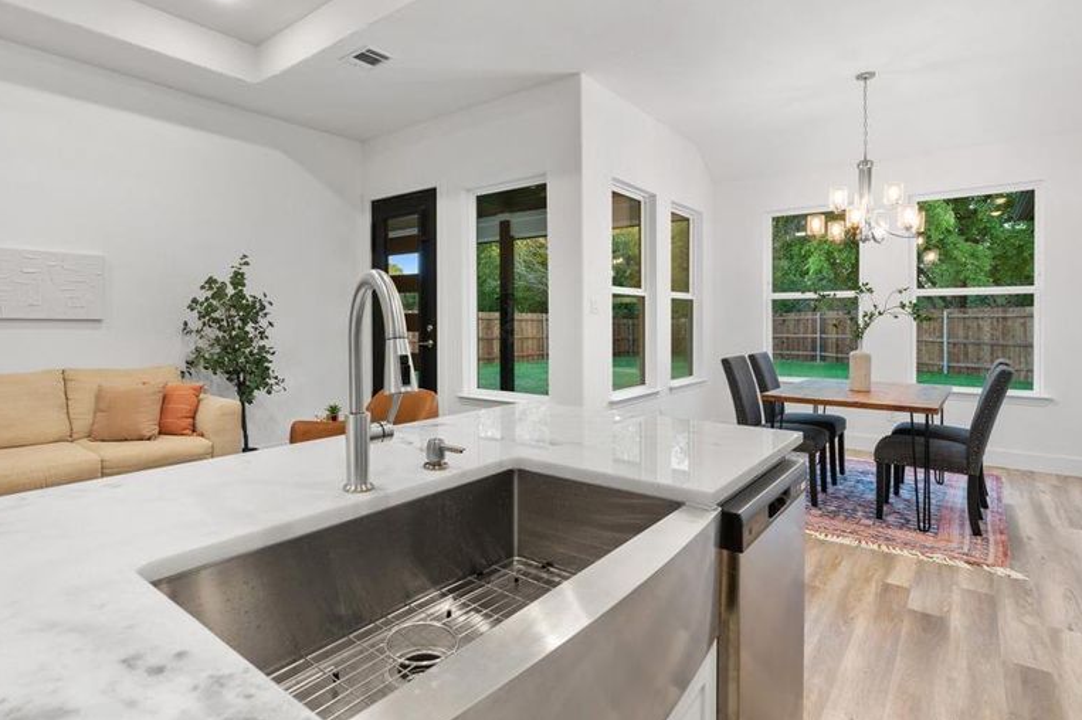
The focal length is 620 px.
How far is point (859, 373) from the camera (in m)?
4.039
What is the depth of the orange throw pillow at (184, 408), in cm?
367.6
